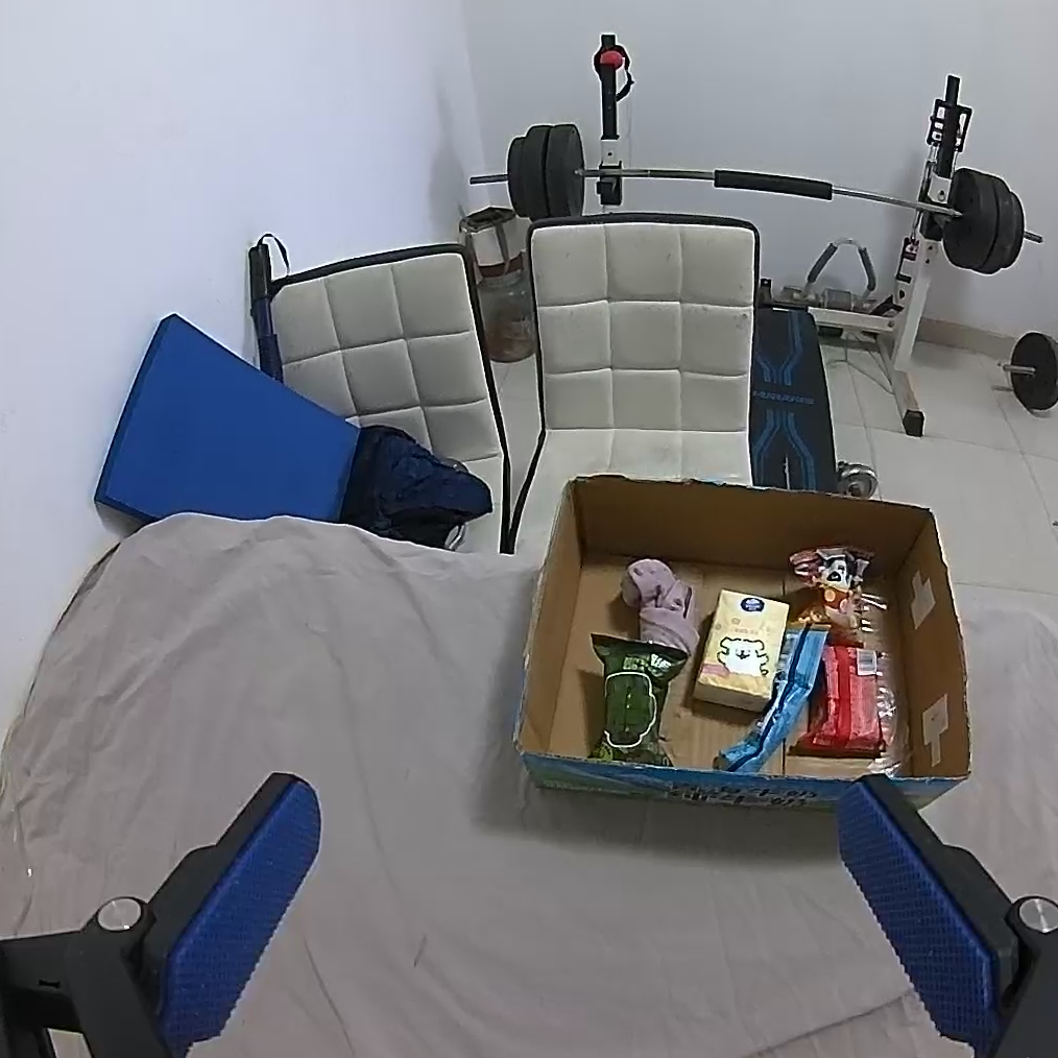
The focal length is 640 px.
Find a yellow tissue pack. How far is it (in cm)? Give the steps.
Pixel: (742, 647)
Opposite edges: (729, 707), (755, 594)
Size in the image = √((755 − 729)² + (707 − 594)²) = 116 px
Real size ≈ 10.2 cm
Distance from the camera = focal length × real size / size in the image = 640 × 10.2 / 116 = 56.3 cm
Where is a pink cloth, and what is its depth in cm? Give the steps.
Pixel: (658, 598)
Opposite edges: (653, 559), (666, 645)
Size in the image = √((666 − 653)² + (645 − 559)²) = 87 px
Real size ≈ 7.7 cm
Distance from the camera = focal length × real size / size in the image = 640 × 7.7 / 87 = 56.6 cm
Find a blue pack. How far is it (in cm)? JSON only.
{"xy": [768, 723], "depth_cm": 50.2}
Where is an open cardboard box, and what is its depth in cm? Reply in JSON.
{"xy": [945, 634], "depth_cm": 46.5}
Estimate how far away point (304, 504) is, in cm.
97.7
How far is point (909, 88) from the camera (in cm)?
131.3
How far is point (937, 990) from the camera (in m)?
0.069
